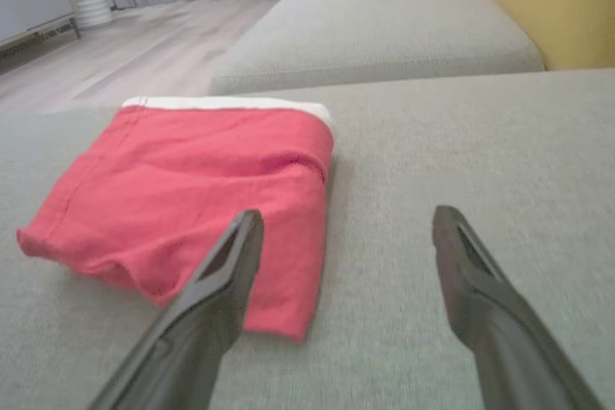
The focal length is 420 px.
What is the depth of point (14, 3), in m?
2.38
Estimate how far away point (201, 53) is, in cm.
216.2
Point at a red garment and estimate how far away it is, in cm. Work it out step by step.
Pixel: (182, 165)
Opposite edges: (66, 171), (324, 225)
Size in pixels = √((324 - 66)² + (225 - 171)²) = 264 px
True size ≈ 15.4 cm
Depth = focal length × true size / size in pixels = 420 × 15.4 / 264 = 24.5 cm
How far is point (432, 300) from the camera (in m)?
0.21
